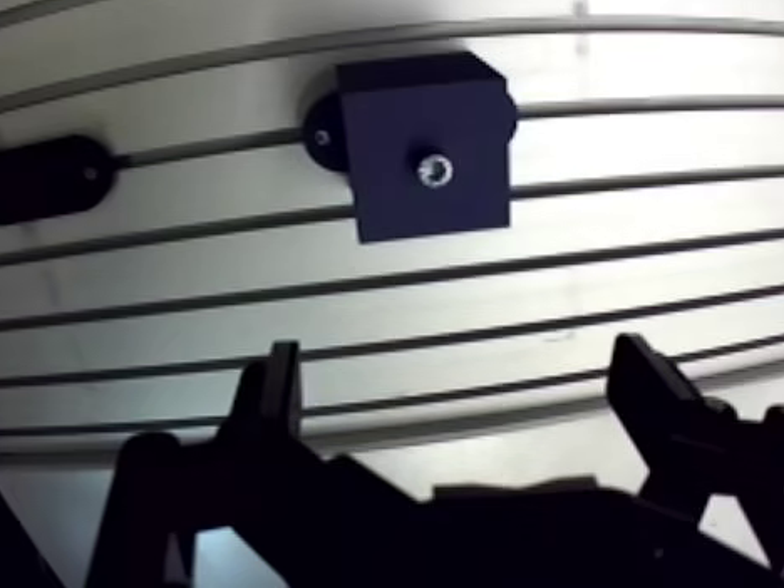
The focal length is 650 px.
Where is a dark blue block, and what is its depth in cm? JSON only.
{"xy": [422, 141], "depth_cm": 28.3}
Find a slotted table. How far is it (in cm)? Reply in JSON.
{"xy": [476, 294], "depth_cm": 40.8}
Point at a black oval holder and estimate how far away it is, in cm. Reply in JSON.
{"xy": [32, 178], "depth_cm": 34.0}
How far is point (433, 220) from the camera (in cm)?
30.3
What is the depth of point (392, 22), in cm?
32.0
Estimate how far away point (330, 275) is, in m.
0.397
